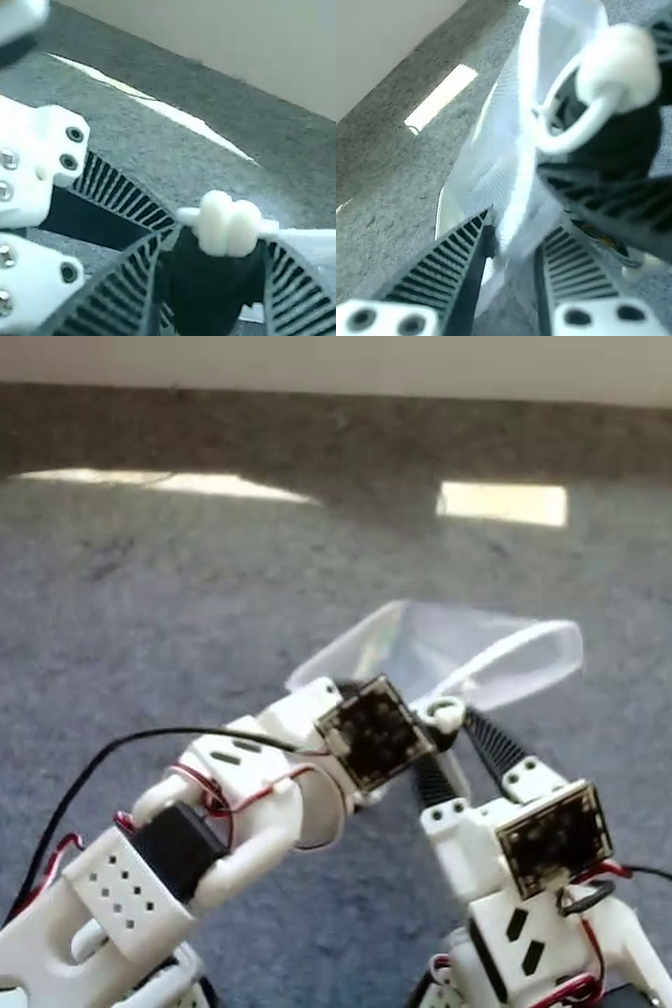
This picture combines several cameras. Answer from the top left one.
In the actual world, the white knob near (x=219, y=222) is how far from point (x=221, y=97)? Measure in mm.
Answer: About 451 millimeters apart.
camera to the white knob near (x=219, y=222) longer than camera to point (x=33, y=56)?
Answer: No
So how far away from us is point (x=221, y=97) in this picture? Measure in mm.
Answer: It's about 548 millimeters away.
how far is it point (x=62, y=24) to point (x=53, y=117)
Measure in mm.
Answer: 516 millimeters
From the camera, how far is point (x=70, y=172)? Measure in mm.
Answer: Its depth is about 148 millimeters.
Point (x=193, y=40) and point (x=33, y=56): distance? Measure in mm.
Answer: The distance is about 185 millimeters.
